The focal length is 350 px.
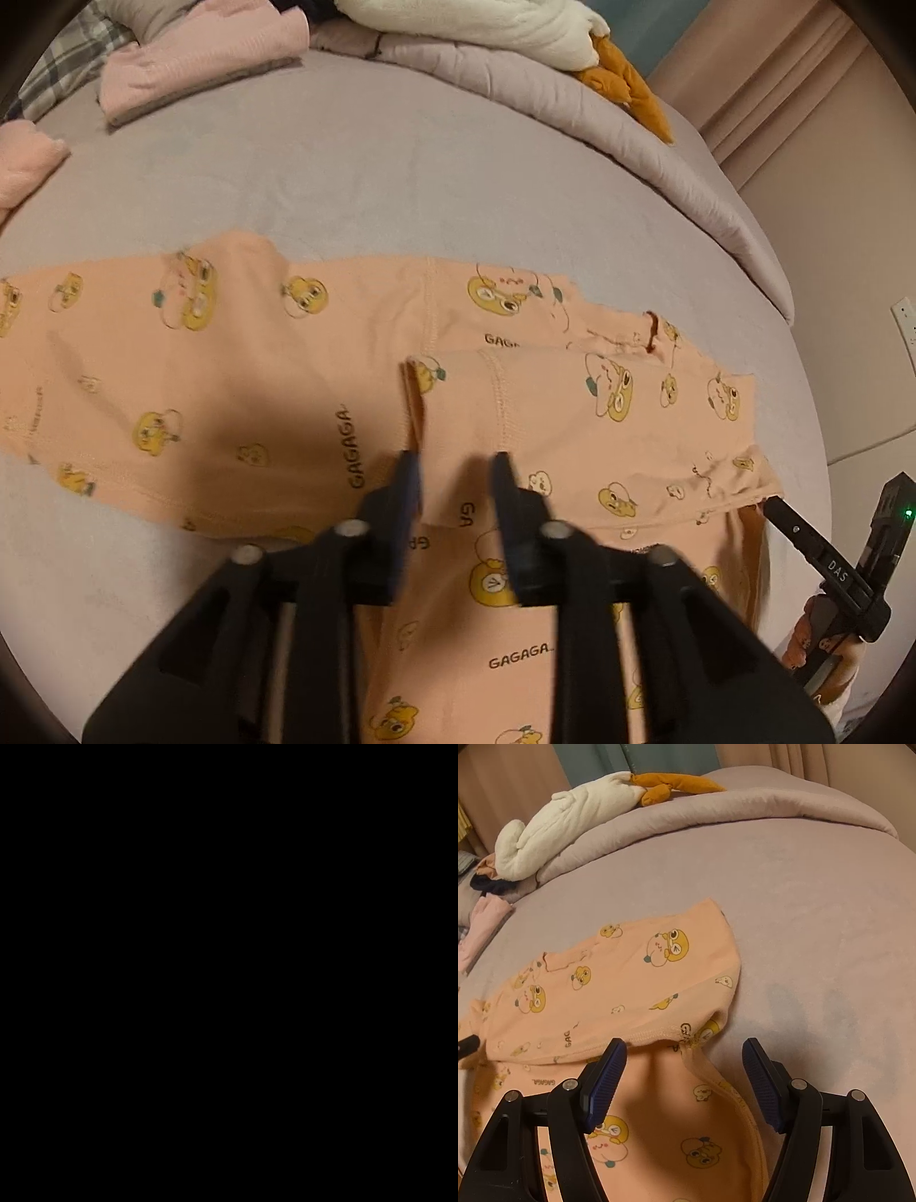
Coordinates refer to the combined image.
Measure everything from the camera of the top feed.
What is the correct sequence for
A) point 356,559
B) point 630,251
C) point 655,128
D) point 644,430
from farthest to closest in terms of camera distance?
1. point 655,128
2. point 630,251
3. point 644,430
4. point 356,559

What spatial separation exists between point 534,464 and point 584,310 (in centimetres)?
12.2

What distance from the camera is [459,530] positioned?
13.2cm

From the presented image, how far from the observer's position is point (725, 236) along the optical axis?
1.594 feet

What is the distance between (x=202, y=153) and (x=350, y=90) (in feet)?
0.62

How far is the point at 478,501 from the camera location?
5.21 inches

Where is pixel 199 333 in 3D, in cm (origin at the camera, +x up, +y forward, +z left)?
(1.8, 12.1, 11.2)

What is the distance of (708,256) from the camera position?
0.44 m

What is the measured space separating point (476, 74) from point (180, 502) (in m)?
0.54

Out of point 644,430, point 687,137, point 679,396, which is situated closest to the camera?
point 644,430

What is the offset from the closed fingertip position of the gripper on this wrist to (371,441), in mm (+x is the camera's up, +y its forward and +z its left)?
(9, 4, 34)

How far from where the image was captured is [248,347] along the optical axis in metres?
0.12

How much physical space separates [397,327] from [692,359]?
0.25 m

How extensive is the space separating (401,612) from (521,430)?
0.09 meters

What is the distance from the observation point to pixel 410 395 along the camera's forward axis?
0.490 feet

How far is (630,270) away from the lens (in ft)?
0.96

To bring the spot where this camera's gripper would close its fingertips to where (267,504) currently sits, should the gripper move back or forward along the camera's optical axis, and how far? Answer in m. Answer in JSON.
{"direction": "back", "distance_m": 0.021}

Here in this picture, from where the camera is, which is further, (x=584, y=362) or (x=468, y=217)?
(x=468, y=217)

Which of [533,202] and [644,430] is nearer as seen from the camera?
[644,430]

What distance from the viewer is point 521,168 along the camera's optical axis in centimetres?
29.6

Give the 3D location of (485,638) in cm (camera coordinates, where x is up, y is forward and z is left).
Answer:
(-10.9, 11.6, -1.1)

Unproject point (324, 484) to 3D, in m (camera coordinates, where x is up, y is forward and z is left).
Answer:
(-0.041, 0.121, 0.050)

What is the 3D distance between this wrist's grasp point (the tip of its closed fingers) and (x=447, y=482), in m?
0.008

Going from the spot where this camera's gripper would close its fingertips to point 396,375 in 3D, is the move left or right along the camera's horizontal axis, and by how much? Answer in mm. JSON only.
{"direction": "left", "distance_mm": 27}

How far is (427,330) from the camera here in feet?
0.56

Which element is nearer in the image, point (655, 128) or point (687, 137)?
point (655, 128)

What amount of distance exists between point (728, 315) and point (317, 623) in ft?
1.73
